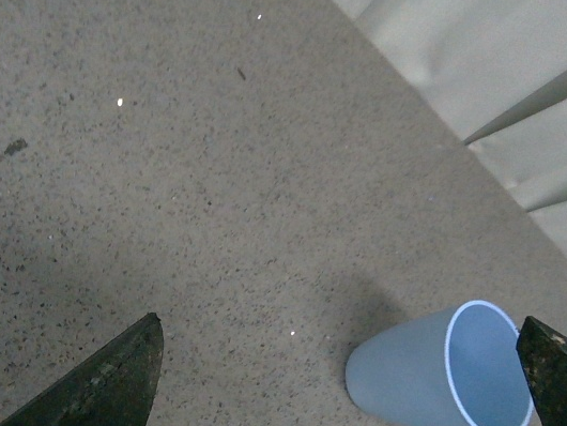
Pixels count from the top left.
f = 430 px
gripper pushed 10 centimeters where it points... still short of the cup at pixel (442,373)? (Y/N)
N
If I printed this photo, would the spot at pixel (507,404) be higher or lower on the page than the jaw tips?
lower
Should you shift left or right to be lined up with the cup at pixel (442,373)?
right
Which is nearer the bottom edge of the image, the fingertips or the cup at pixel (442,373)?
the cup at pixel (442,373)
